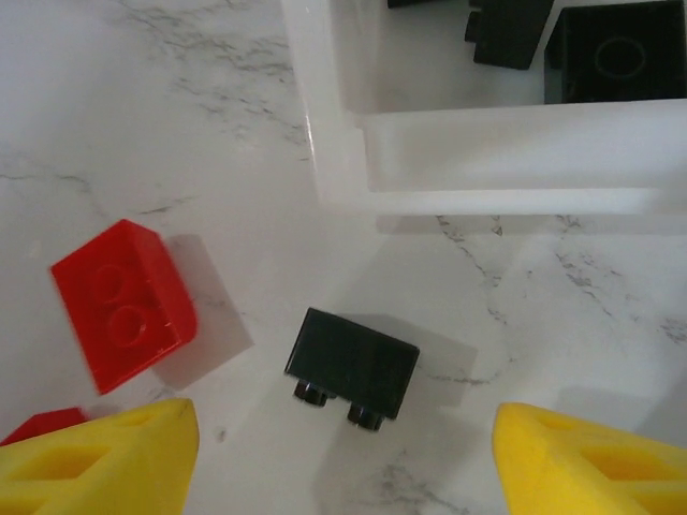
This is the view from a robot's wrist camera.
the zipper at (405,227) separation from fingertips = not in this picture
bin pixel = (506,145)
